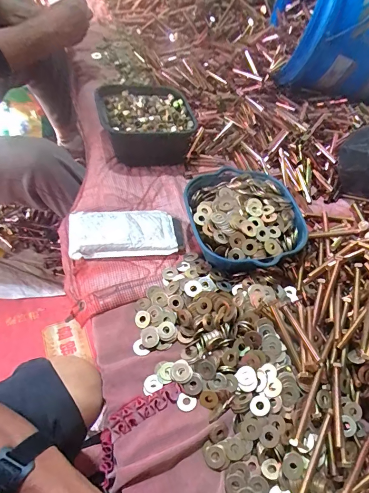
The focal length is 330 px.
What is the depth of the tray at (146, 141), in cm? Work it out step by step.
Edges: (100, 123), (197, 123)
Real span: about 19.0 cm
Apparent span = 197 - 100 = 97 px
Depth = focal length * real span / apparent span = 330 * 19.0 / 97 = 64.6 cm
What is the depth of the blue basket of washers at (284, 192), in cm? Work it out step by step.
Edges: (188, 219), (304, 219)
Real span: about 19.1 cm
Apparent span = 304 - 188 = 116 px
Depth = focal length * real span / apparent span = 330 * 19.1 / 116 = 54.3 cm
